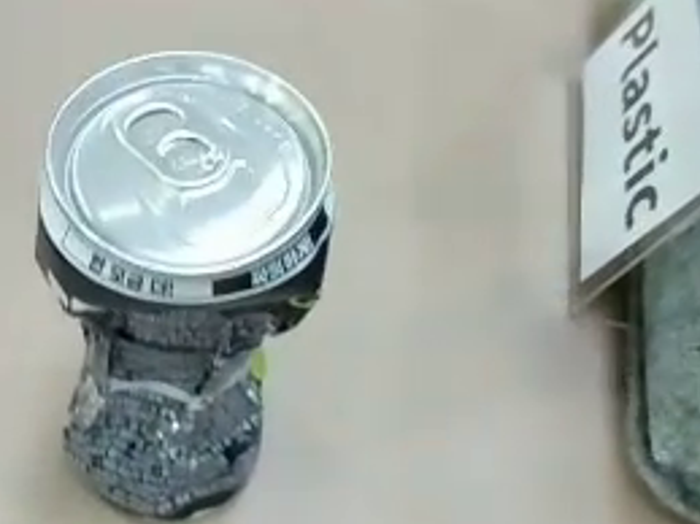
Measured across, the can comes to 5.1 centimetres.
